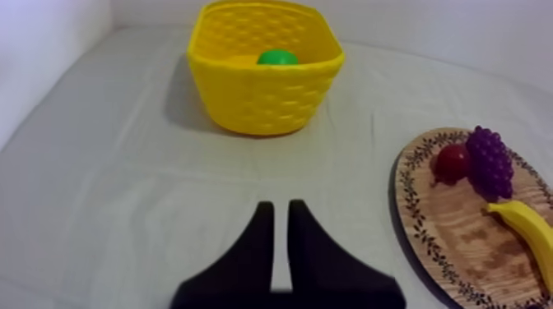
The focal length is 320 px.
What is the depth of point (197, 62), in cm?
33.9
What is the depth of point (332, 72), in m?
0.371
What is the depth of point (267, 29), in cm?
52.0
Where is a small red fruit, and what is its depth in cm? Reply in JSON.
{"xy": [453, 162], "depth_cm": 37.7}
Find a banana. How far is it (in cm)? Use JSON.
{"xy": [527, 227], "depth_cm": 31.9}
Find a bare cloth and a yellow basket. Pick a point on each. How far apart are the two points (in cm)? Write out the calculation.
Bare cloth: at (123, 181), depth ≈ 36.7 cm
Yellow basket: at (263, 89), depth ≈ 36.0 cm
Difference across the image ≈ 20.7 cm
Depth difference = 36.7 - 36.0 = 0.7 cm
Total distance = sqrt(difference across the image^2 + depth difference^2) = sqrt(20.7^2 + 0.7^2) = 20.7 cm
